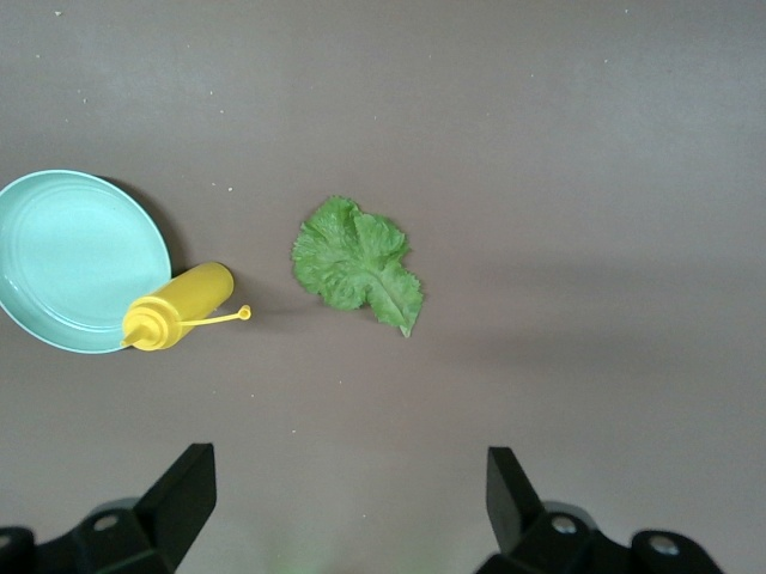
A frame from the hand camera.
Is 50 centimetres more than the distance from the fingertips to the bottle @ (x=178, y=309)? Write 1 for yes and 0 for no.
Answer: 1
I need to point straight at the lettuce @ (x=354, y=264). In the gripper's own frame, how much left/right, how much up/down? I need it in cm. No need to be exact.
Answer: Left: 2 centimetres and up: 5 centimetres
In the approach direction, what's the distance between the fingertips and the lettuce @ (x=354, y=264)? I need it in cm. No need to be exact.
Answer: 34 centimetres
